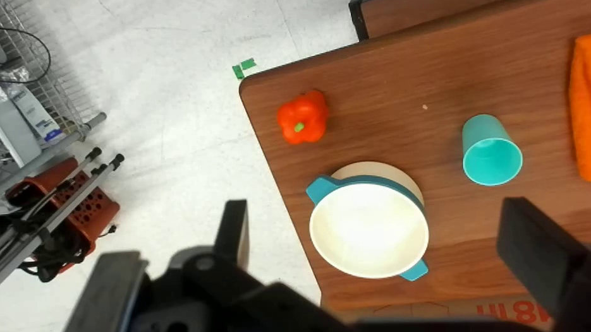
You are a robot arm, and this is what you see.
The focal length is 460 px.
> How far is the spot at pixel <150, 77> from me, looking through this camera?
The camera is 1475 mm from the spot at pixel <150, 77>.
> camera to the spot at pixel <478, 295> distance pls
It's about 602 mm away.
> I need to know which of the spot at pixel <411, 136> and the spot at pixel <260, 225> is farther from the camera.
The spot at pixel <260, 225> sits farther back.
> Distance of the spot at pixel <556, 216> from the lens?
Around 523 mm.
